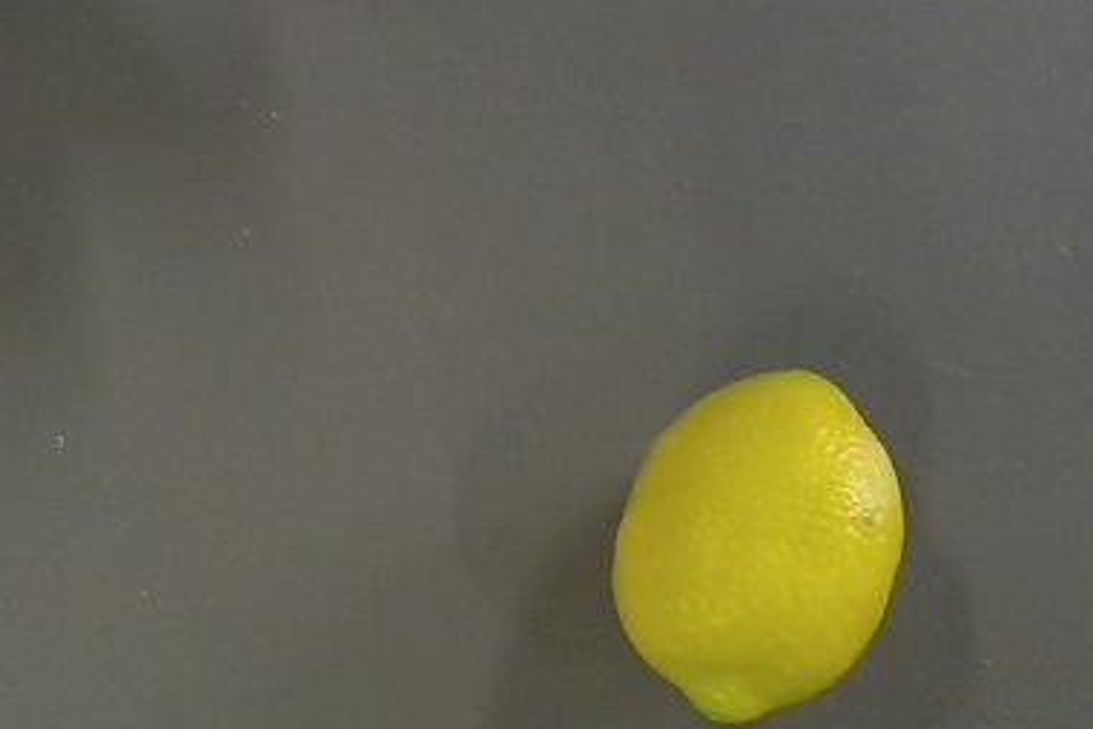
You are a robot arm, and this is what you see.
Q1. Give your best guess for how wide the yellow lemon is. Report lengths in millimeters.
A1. About 81 mm.

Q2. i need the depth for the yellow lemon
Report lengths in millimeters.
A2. About 317 mm.

